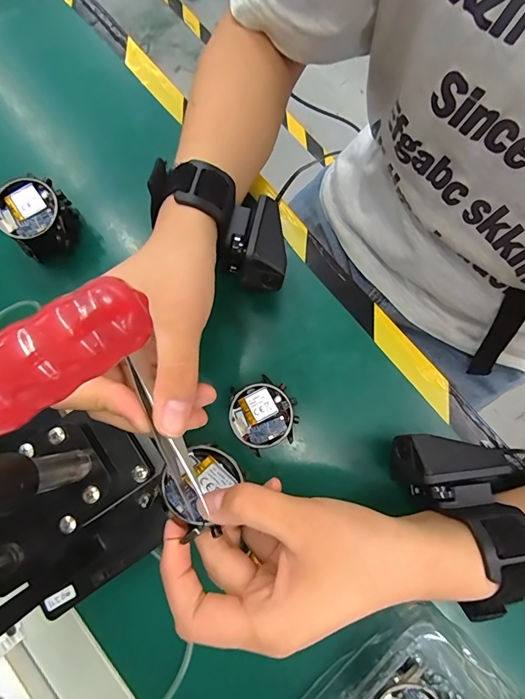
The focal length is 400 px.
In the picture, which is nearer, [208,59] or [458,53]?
[458,53]

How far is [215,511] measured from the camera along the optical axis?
195mm

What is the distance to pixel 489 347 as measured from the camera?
412 mm

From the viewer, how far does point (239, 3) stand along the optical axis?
27.2 centimetres

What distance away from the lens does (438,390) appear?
0.944ft

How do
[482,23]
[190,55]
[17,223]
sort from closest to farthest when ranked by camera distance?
[482,23], [17,223], [190,55]

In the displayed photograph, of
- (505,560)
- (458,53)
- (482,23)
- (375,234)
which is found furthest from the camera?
(375,234)

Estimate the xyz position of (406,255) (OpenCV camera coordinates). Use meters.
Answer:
(0.146, -0.096, 0.401)

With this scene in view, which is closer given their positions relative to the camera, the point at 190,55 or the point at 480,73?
the point at 480,73

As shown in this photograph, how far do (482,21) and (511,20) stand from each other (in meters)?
0.014

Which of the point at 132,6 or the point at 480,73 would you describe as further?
the point at 132,6

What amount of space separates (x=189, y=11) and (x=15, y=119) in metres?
1.144

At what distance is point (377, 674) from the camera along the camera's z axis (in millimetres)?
243

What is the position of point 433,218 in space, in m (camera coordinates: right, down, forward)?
(0.150, -0.115, 0.347)

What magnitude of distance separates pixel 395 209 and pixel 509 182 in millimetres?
124

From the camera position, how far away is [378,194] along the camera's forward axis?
41.3 centimetres

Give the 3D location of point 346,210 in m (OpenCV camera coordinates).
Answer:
(0.096, -0.160, 0.454)

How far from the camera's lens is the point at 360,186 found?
1.419 ft

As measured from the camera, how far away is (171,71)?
1.202 m

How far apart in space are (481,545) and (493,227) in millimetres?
241

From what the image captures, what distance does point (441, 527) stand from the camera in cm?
20.4

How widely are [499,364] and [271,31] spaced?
0.380 metres

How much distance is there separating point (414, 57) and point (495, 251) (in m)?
0.160
